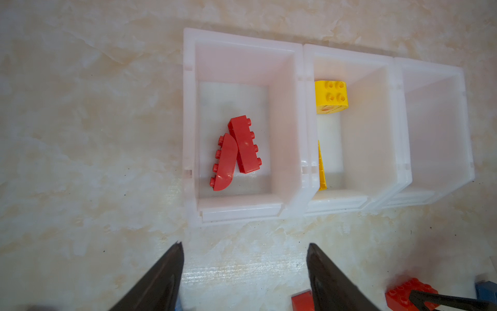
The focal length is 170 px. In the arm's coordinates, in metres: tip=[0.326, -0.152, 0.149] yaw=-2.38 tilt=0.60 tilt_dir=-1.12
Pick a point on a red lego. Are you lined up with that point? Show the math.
Red lego: pixel (249, 162)
Where the gripper would land, going straight down: (225, 212)
Gap right in the image ≈ 0.031 m
Gap up in the image ≈ 0.051 m
Image right, in the arm's axes = (cos(yaw), sin(yaw)) = (cos(-2.38), sin(-2.38)) = (-0.724, -0.690)
Image up, in the arm's axes = (-sin(yaw), cos(yaw)) = (0.690, -0.724)
Move = gap right × image right + gap up × image up = 0.031 × (-0.724, -0.690) + 0.051 × (0.690, -0.724) = (0.013, -0.058) m
Target = tip + move = (0.326, -0.152) + (0.013, -0.058) = (0.339, -0.210) m
Distance to move = √(0.013² + (-0.058)²) = 0.059 m
Lined up (within 0.02 m)? 0.059 ≥ 0.02, so no
